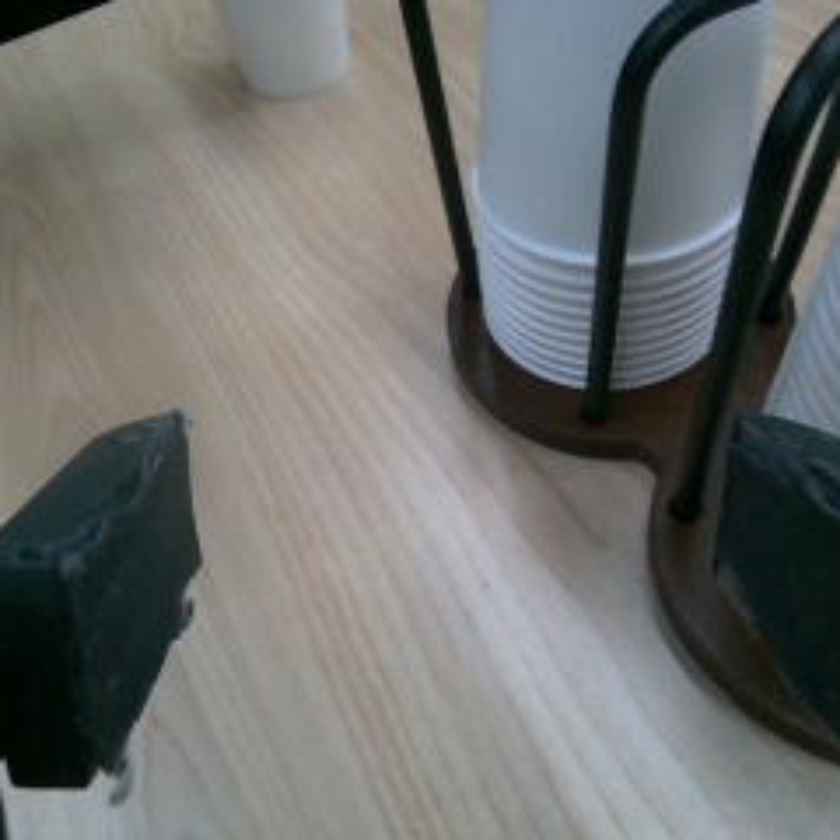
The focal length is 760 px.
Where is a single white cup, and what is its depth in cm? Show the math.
Location: (285, 40)
Edges: (236, 50), (348, 50)
Size in pixels = 348 - 236 = 112 px
Physical size ~ 5.4 cm
Distance = focal length * physical size / size in pixels = 760 * 5.4 / 112 = 36.6 cm
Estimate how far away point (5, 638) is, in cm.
6.7
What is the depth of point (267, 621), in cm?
21.0
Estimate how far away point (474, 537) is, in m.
0.215
